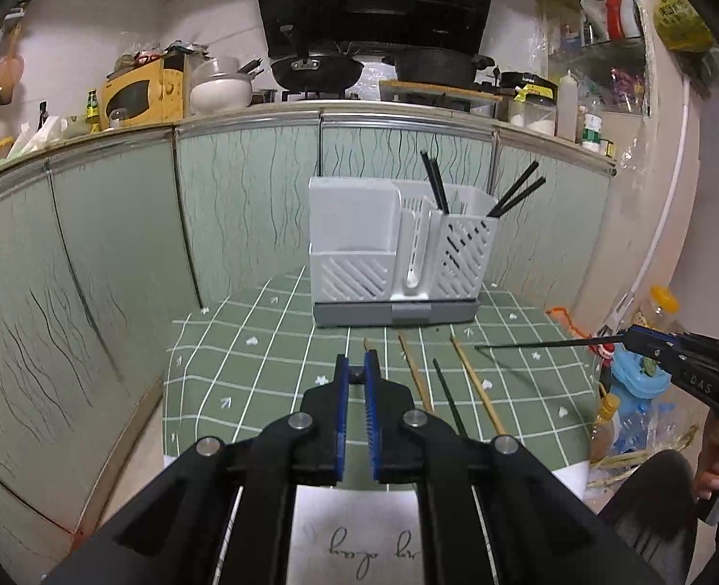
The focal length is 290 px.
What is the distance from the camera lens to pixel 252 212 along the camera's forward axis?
772 mm

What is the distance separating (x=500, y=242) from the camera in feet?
2.472

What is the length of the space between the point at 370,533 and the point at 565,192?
0.894m

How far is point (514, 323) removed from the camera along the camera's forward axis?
422 millimetres

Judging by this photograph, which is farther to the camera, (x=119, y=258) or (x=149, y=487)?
(x=119, y=258)

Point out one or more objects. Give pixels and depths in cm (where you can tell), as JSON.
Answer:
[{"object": "white utensil holder", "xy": [392, 257], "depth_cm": 35.1}, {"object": "green checked cloth", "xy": [268, 358], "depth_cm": 33.4}, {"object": "black chopstick", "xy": [355, 374]}]

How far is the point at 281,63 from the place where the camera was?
70.3 cm

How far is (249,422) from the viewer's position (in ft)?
0.844

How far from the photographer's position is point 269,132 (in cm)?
65.3

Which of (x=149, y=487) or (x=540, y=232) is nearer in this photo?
(x=149, y=487)

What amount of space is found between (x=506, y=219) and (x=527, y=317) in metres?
0.390

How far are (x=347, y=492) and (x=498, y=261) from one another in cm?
75.4

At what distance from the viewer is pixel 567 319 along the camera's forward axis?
0.755m

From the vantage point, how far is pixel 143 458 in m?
0.541

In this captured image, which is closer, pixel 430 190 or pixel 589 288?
pixel 430 190

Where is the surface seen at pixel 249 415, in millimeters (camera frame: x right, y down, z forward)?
(-110, 125, 264)

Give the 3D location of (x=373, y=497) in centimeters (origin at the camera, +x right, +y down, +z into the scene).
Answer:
(1.3, 17.3, 20.4)

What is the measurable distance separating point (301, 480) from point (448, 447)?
39mm
